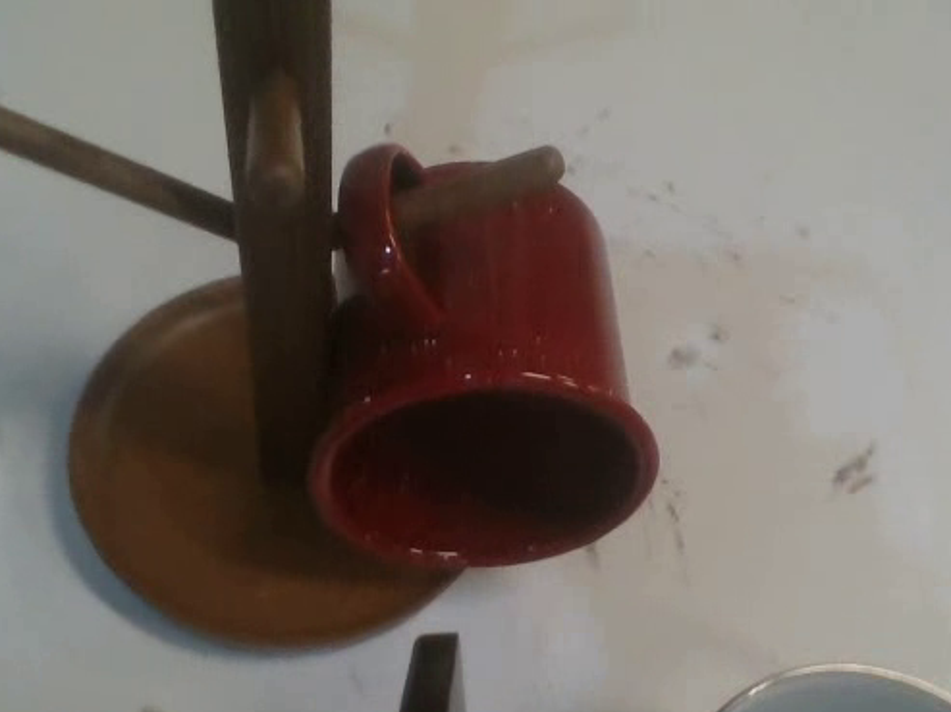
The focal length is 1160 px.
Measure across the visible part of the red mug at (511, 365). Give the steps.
Real span ≈ 8.1 cm
Opposite edges: (334, 347), (624, 378)
Apparent span = √((624 - 334)² + (378 - 347)²) = 292 px
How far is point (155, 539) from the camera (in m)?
0.378
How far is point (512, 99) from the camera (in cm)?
51.6
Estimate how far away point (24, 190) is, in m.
0.453
